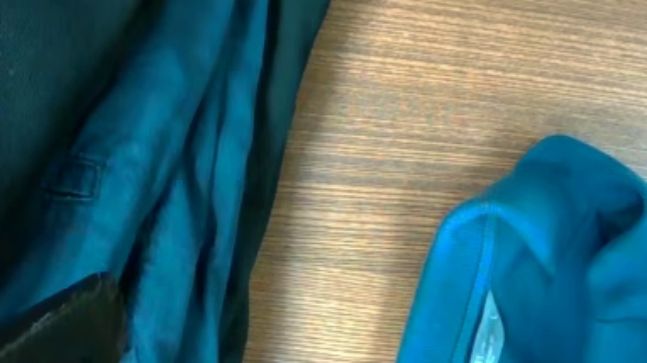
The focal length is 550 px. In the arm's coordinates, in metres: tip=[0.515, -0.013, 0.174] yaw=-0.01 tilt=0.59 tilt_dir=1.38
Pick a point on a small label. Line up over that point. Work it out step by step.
Small label: pixel (483, 341)
Going straight down, the gripper lands at: (346, 217)
Offset right in the picture: about 0.066 m
Offset up in the picture: about -0.056 m
Picture right, in the arm's axes = (cos(yaw), sin(yaw)) = (cos(-0.01), sin(-0.01)) = (1.000, -0.010)
Picture up, in the arm's axes = (-sin(yaw), cos(yaw)) = (0.010, 1.000)
Move = offset right * picture right + offset up * picture up = 0.066 * (1.000, -0.010) + (-0.056) * (0.010, 1.000) = (0.065, -0.057) m
New position = tip + move = (0.515, -0.013) + (0.065, -0.057) = (0.580, -0.070) m
Distance to move = sqrt(0.065^2 + (-0.057)^2) = 0.086 m
Lined up already (within 0.02 m)? 0.086 >= 0.02, so no
